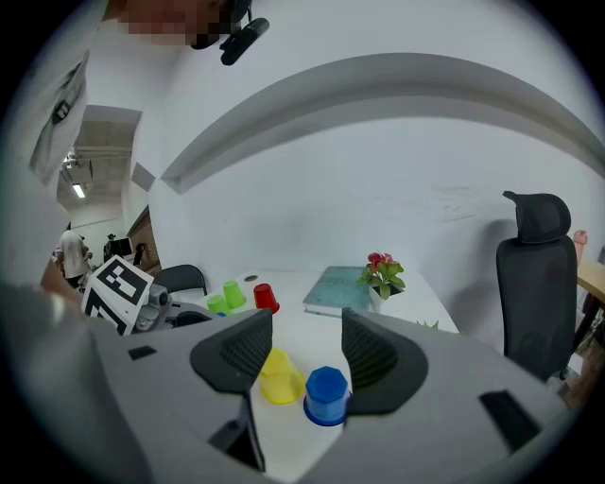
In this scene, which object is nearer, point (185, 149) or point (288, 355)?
point (288, 355)

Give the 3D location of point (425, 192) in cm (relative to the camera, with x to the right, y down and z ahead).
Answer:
(40.4, -16.4, 38.9)

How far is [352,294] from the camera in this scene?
1.197 feet

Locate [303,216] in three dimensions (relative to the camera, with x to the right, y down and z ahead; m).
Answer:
(-0.010, -0.099, 0.571)

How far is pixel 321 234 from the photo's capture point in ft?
1.84

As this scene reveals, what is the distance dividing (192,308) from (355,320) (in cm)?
22.6

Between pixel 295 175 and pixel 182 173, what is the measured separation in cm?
97.2

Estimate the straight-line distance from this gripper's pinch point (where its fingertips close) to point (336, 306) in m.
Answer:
0.26

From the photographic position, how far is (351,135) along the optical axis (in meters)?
0.43

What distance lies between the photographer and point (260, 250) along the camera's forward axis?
697 mm

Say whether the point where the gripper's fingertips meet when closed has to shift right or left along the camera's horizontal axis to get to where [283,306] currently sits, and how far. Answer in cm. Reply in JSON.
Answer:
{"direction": "left", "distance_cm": 6.3}

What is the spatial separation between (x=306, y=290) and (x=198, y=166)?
1.01m

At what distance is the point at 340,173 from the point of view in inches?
18.92

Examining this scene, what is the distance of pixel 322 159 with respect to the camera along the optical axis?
0.49 meters

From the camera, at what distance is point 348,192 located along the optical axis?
1.600 ft

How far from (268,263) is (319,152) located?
544 mm

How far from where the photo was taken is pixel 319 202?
1.757 ft

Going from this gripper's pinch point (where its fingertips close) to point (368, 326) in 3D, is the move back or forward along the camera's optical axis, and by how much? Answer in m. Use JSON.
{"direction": "back", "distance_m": 0.031}

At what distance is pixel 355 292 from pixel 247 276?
1.707 feet

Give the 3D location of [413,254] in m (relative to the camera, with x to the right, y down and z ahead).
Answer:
(0.389, 0.052, 0.449)

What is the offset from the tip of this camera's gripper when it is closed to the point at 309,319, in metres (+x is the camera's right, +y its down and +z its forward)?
(0.015, 0.149, 0.235)

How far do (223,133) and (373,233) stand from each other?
32.32 inches

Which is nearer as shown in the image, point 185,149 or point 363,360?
point 363,360

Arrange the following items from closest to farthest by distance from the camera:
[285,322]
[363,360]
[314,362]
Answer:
[363,360] < [314,362] < [285,322]

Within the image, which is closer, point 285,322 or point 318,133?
point 285,322

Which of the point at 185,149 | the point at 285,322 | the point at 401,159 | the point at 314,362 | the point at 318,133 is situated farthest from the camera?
the point at 185,149

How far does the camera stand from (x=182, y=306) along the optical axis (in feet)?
0.53
